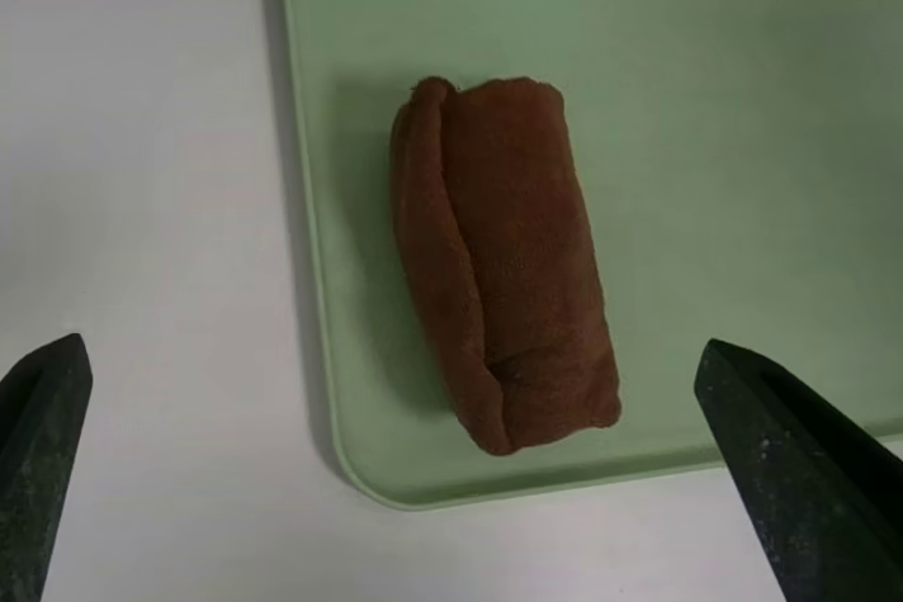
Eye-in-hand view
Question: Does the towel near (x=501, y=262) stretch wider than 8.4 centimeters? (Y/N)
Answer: N

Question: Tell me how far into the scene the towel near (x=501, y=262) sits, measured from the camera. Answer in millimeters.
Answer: 278 millimeters

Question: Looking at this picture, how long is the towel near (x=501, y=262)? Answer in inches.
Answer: 4.9 inches

